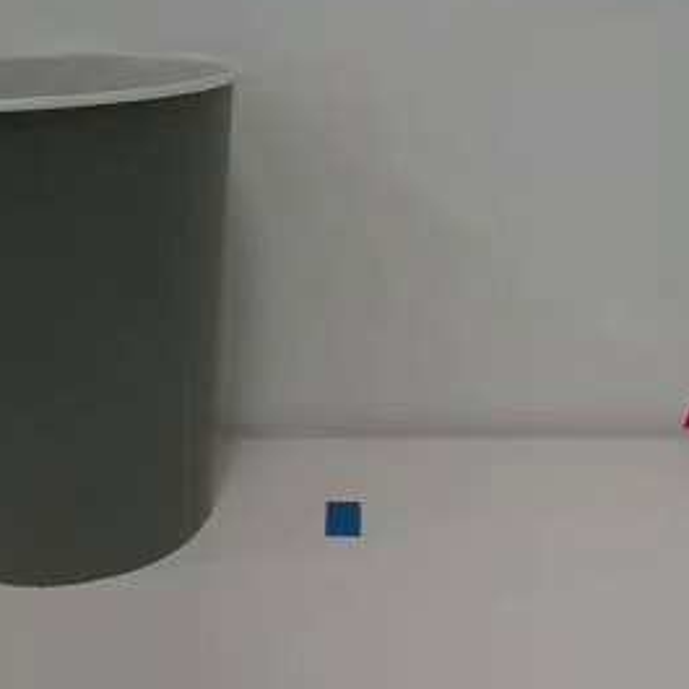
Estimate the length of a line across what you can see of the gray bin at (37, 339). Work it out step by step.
Real size ≈ 28.9 cm
Edge pixels: (3, 58), (3, 583)
Apparent size = 583 − 58 = 525 px
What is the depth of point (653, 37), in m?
0.515
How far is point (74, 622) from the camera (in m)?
0.481
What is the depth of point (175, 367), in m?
0.479
